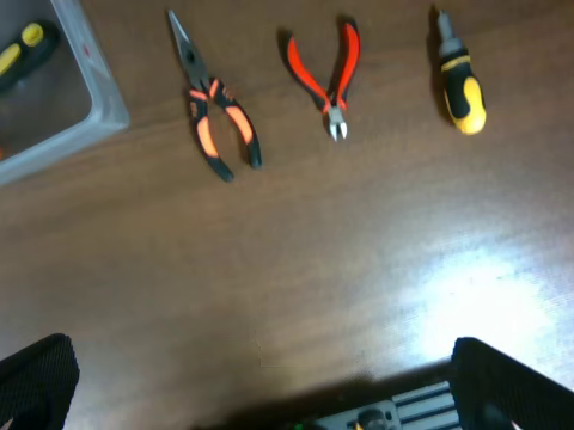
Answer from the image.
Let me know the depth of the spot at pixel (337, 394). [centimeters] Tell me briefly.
Along the camera's viewing axis, the spot at pixel (337, 394) is 42 cm out.
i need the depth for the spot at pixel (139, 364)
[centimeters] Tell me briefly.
The spot at pixel (139, 364) lies at roughly 40 cm from the camera.
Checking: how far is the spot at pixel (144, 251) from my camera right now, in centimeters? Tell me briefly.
Looking through the camera, the spot at pixel (144, 251) is about 39 cm away.
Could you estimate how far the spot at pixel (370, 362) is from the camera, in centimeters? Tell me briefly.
The camera sees the spot at pixel (370, 362) at a depth of 41 cm.
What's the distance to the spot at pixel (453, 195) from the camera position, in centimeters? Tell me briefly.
Looking through the camera, the spot at pixel (453, 195) is about 40 cm away.
